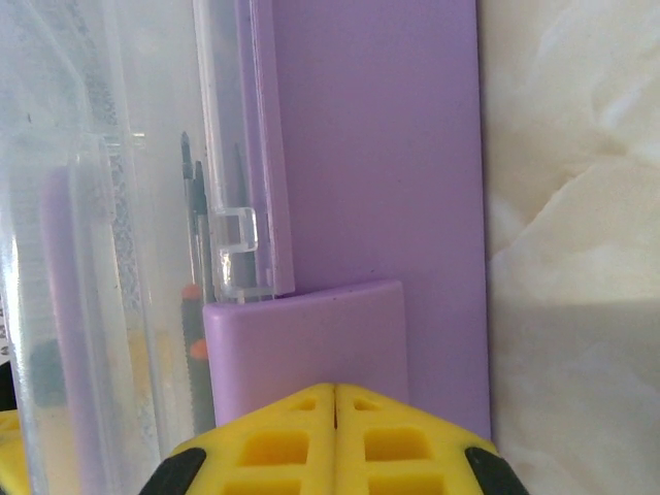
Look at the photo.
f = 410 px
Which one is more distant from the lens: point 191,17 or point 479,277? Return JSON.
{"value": "point 479,277"}
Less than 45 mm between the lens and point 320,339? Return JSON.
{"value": false}
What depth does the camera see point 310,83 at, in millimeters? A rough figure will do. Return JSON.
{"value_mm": 92}
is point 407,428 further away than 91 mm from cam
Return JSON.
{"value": false}
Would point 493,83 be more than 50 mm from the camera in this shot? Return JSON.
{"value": true}
